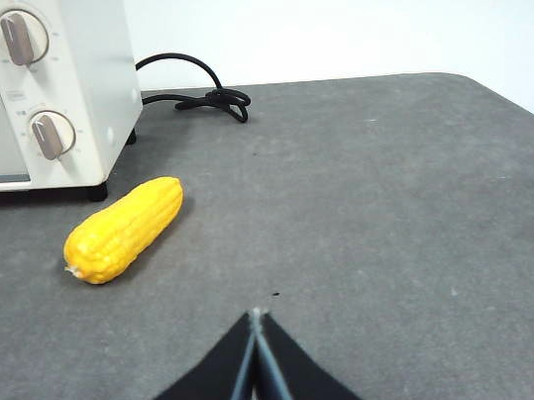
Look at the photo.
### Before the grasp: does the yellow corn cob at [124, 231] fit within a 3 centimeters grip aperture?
no

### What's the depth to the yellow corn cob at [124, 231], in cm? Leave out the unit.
33

